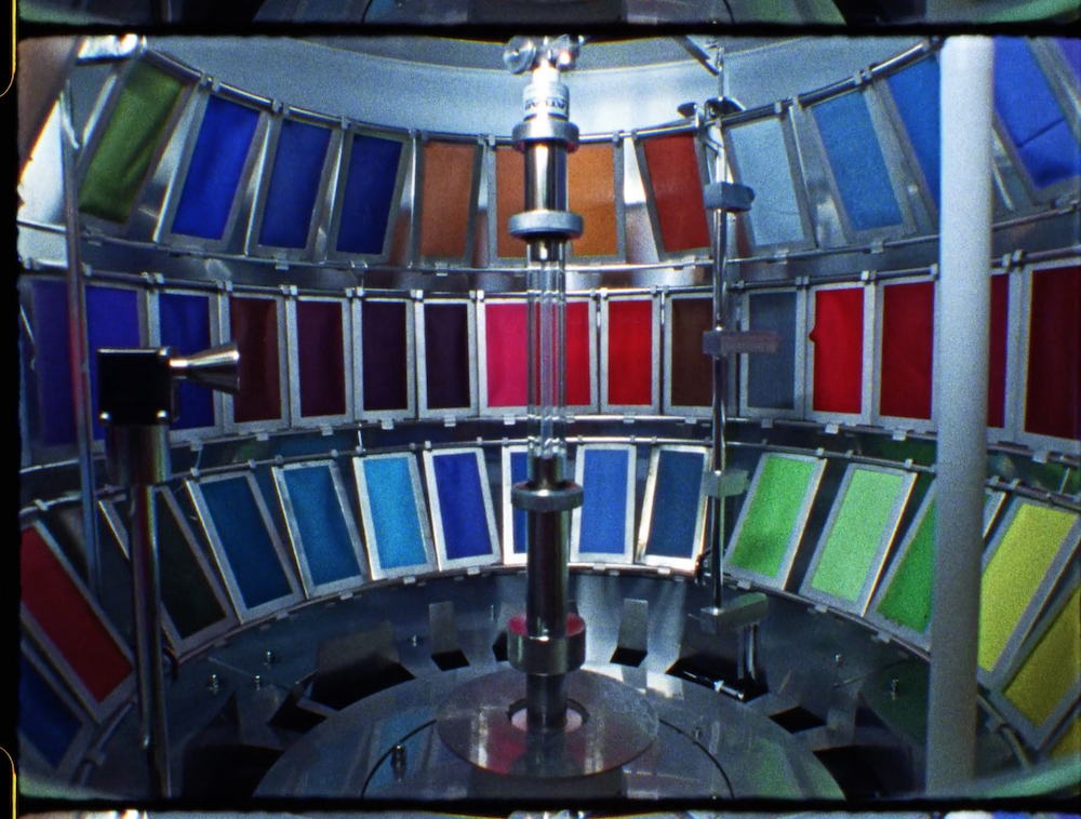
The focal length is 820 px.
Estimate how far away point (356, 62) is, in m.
0.860
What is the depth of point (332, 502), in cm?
88.6
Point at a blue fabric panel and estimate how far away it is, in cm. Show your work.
Position in the image: (53, 363)
Opposite edges: (49, 281), (57, 443)
Span in pixels = sqrt((57 - 49)^2 + (443 - 281)^2) = 162 px
True span: about 11.5 cm
Depth = focal length * true span / span in pixels = 820 * 11.5 / 162 = 58.2 cm
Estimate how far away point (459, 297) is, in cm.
96.1
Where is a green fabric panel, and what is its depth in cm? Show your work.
Position in the image: (129, 144)
Opposite edges: (97, 216), (159, 70)
Span in pixels = sqrt((159 - 97)^2 + (216 - 70)^2) = 159 px
True span: about 13.9 cm
Depth = focal length * true span / span in pixels = 820 * 13.9 / 159 = 71.7 cm
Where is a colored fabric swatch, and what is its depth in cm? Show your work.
Position in the image: (69, 619)
Opposite edges: (22, 539), (112, 690)
Span in pixels = sqrt((112 - 22)^2 + (690 - 539)^2) = 176 px
True span: about 12.9 cm
Depth = focal length * true span / span in pixels = 820 * 12.9 / 176 = 60.1 cm
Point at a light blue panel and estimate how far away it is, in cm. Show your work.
Position in the image: (768, 180)
Opposite edges: (753, 122), (782, 241)
Span in pixels = sqrt((782 - 753)^2 + (241 - 122)^2) = 122 px
True span: about 13.9 cm
Depth = focal length * true span / span in pixels = 820 * 13.9 / 122 = 93.4 cm
